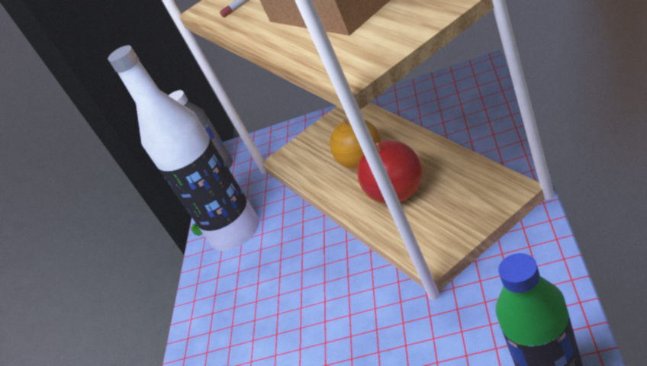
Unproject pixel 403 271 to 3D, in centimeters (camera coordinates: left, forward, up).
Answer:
(-9.2, 83.3, -10.1)

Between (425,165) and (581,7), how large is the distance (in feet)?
6.104

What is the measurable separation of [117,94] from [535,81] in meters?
1.281

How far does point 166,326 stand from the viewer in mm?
2124

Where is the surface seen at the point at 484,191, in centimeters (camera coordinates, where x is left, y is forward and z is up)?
(-19.1, 86.7, -1.0)

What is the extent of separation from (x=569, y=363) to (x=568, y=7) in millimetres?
2192

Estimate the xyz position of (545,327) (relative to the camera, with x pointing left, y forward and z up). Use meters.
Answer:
(-0.177, 0.582, -0.115)

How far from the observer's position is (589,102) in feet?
7.059

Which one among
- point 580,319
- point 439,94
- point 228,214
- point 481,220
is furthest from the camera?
point 439,94

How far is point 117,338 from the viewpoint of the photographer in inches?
85.34

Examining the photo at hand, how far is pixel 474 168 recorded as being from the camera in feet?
2.958

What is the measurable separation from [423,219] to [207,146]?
0.929ft

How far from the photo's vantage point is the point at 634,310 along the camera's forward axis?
5.224 ft

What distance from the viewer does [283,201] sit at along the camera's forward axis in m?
1.026

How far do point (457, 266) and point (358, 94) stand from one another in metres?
0.261

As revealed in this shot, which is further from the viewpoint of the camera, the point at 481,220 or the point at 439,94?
the point at 439,94

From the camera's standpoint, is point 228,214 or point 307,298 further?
point 228,214

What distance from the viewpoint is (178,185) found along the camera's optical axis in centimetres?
92.2

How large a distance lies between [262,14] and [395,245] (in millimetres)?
309

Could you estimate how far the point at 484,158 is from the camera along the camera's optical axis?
910 mm

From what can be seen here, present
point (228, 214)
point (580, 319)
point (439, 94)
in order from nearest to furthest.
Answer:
1. point (580, 319)
2. point (228, 214)
3. point (439, 94)

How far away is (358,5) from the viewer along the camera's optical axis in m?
0.719

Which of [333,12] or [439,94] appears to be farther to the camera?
[439,94]
